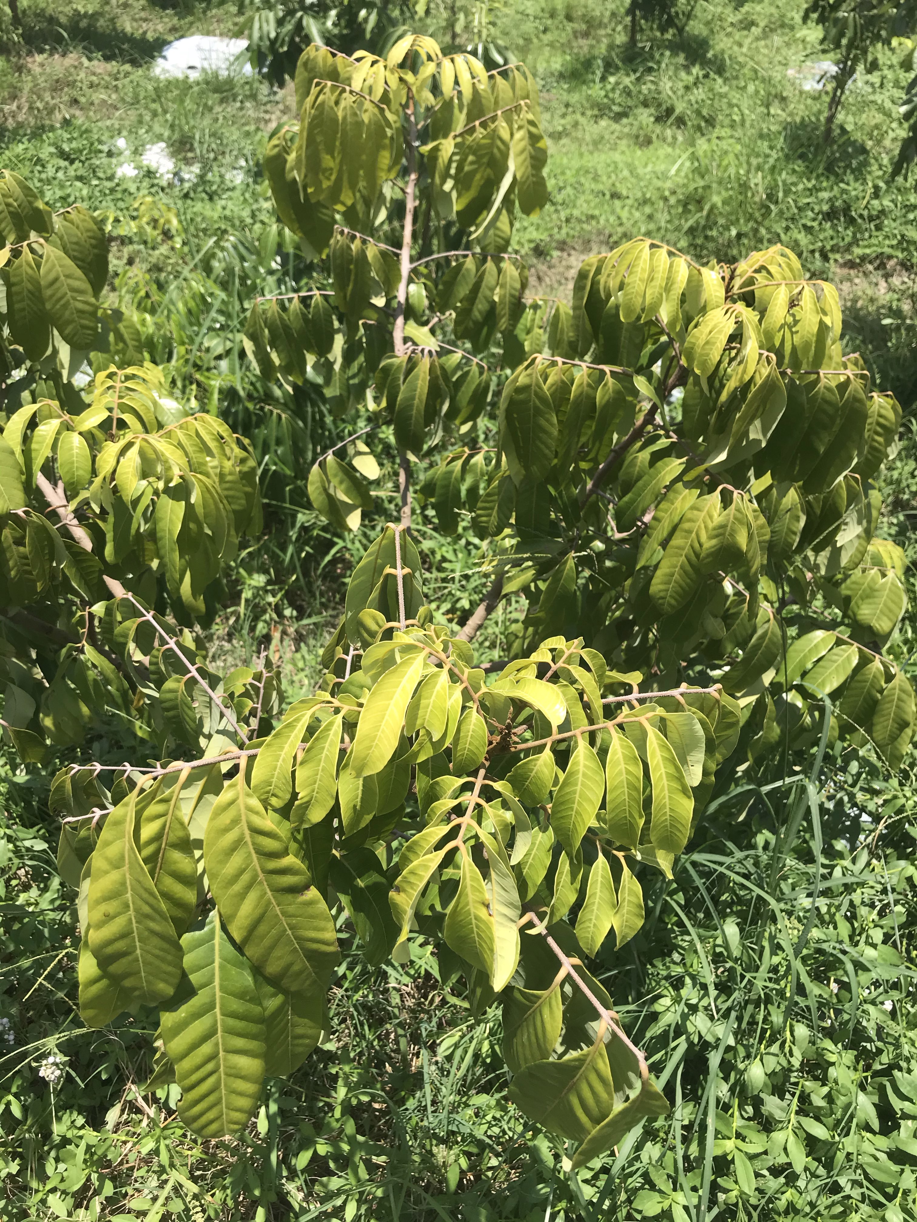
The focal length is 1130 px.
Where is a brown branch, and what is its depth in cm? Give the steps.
Position in the image: (407, 230)
Edge pixels: (398, 355), (412, 95)
Span in pixels = sqrt((412 - 398)^2 + (355 - 95)^2) = 260 px
Actual span: about 40.2 cm
Depth = focal length * actual span / span in pixels = 1130 * 40.2 / 260 = 174.7 cm
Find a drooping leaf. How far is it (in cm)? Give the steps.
Position in the image: (131, 914)
Edge pixels: (109, 814), (150, 1005)
Span in pixels = sqrt((150 - 109)^2 + (1005 - 814)^2) = 195 px
Actual span: about 16.8 cm
Depth = focal length * actual span / span in pixels = 1130 * 16.8 / 195 = 97.4 cm
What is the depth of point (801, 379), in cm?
127.9
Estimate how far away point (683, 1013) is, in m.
1.558
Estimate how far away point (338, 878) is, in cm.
114.6
